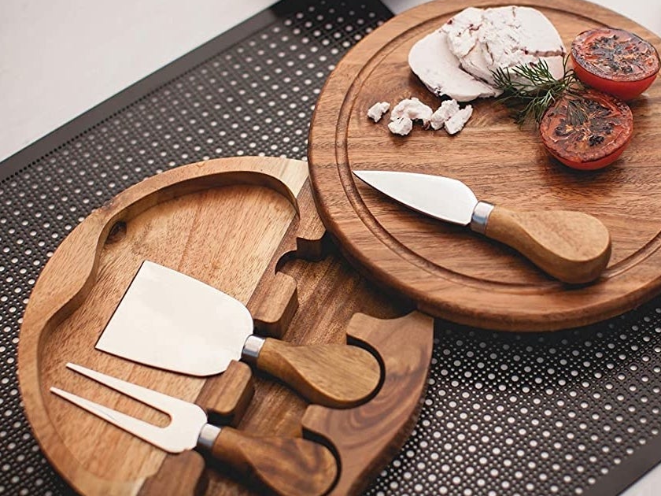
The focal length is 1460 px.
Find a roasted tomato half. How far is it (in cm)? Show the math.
Pixel: (587, 129)
Endpoints: (541, 136), (633, 122)
Size in pixels = √((633 − 541)² + (136 − 122)²) = 93 px
Real size ≈ 4.5 cm
Distance from the camera = focal length × real size ÷ size in pixels = 1460 × 4.5 ÷ 93 = 70.6 cm
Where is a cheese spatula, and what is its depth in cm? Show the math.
Pixel: (223, 338)
Endpoints: (116, 307), (376, 385)
Size in pixels = √((376 − 116)² + (385 − 307)²) = 271 px
Real size ≈ 12.6 cm
Distance from the camera = focal length × real size ÷ size in pixels = 1460 × 12.6 ÷ 271 = 67.9 cm
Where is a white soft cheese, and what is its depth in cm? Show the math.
Pixel: (503, 40)
Endpoints: (446, 37), (563, 45)
Size in pixels = √((563 − 446)² + (45 − 37)²) = 117 px
Real size ≈ 5.9 cm
Distance from the camera = focal length × real size ÷ size in pixels = 1460 × 5.9 ÷ 117 = 73.6 cm
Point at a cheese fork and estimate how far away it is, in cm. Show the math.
Pixel: (218, 443)
Endpoints: (53, 386), (331, 483)
Size in pixels = √((331 − 53)² + (483 − 386)²) = 294 px
Real size ≈ 13.0 cm
Distance from the camera = focal length × real size ÷ size in pixels = 1460 × 13.0 ÷ 294 = 64.6 cm
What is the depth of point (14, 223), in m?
0.753
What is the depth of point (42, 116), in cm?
80.1
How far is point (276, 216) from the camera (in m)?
0.727
